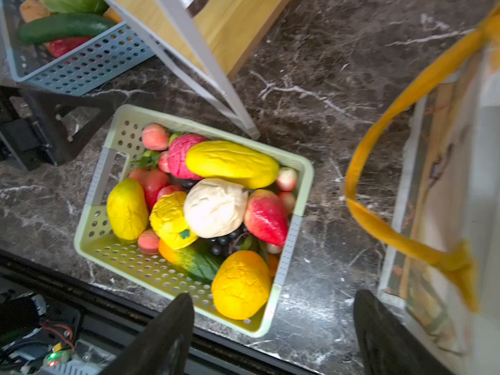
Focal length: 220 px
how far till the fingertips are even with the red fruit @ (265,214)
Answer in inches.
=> ~6.4 in.
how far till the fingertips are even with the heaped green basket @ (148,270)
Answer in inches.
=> ~6.4 in.
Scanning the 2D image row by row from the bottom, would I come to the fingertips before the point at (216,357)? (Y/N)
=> N.
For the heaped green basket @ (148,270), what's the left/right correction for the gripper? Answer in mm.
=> Left by 177 mm.
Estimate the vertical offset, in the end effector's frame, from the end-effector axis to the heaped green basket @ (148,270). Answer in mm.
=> Down by 161 mm.
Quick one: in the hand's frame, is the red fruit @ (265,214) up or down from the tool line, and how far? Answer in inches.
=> Down by 2.8 in.
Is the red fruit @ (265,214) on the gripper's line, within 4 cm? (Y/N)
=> N.
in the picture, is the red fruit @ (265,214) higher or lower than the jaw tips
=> Higher.
